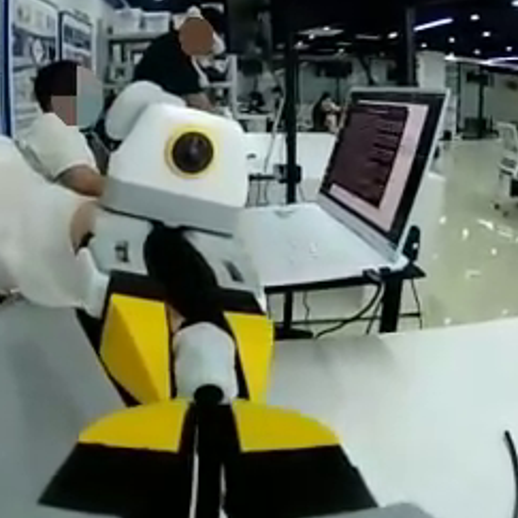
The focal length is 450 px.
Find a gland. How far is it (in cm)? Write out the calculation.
Position in the image: (199, 361)
Edge pixels: (173, 362), (235, 362)
Span in pixels = 235 - 173 = 62 px
Real span ≈ 2.1 cm
Depth = focal length * real span / span in pixels = 450 * 2.1 / 62 = 15.2 cm
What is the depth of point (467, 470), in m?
0.367
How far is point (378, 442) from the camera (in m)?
0.437
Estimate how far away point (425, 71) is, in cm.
507.7
